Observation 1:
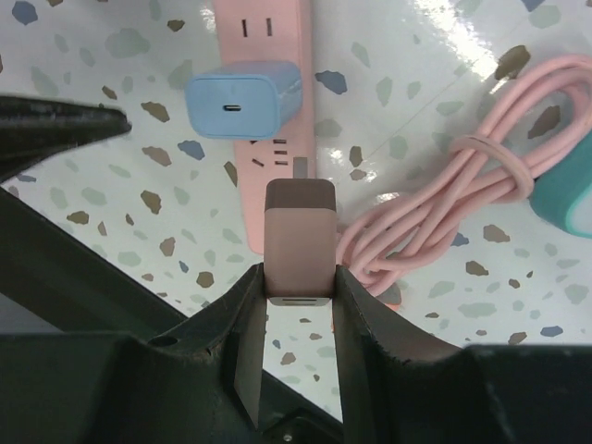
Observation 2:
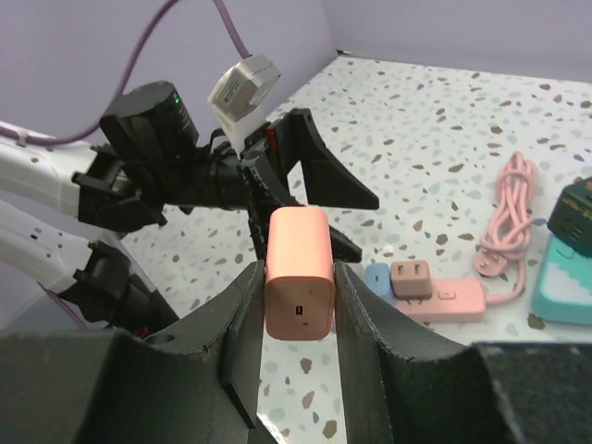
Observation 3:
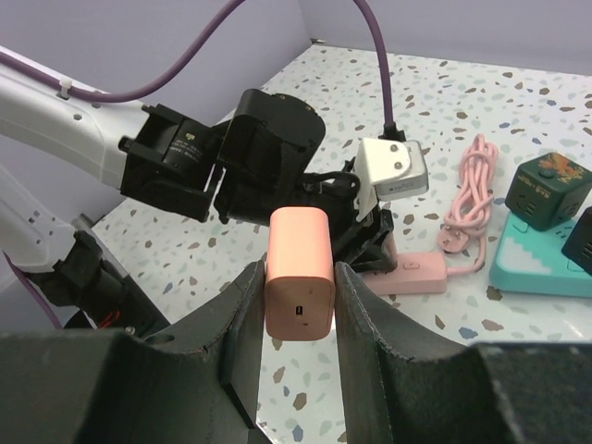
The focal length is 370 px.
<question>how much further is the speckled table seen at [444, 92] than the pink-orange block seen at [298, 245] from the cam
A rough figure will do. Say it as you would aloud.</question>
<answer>fifty-one centimetres</answer>
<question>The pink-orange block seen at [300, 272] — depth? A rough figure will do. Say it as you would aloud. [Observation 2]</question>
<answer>thirteen centimetres</answer>
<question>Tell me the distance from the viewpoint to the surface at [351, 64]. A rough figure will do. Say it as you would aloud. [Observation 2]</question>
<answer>ninety centimetres</answer>
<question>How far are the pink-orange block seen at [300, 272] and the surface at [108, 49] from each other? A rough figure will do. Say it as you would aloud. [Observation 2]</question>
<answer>seventy-two centimetres</answer>
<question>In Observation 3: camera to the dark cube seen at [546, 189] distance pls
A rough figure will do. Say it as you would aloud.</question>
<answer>thirty-seven centimetres</answer>
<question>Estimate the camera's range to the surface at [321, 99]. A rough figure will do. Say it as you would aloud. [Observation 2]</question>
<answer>eighty-four centimetres</answer>
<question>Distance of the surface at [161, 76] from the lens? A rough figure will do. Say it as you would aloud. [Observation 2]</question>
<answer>seventy-three centimetres</answer>
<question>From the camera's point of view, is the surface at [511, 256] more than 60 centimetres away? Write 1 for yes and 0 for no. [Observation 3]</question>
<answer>0</answer>
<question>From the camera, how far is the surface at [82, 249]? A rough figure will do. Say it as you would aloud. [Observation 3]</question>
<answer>forty-eight centimetres</answer>
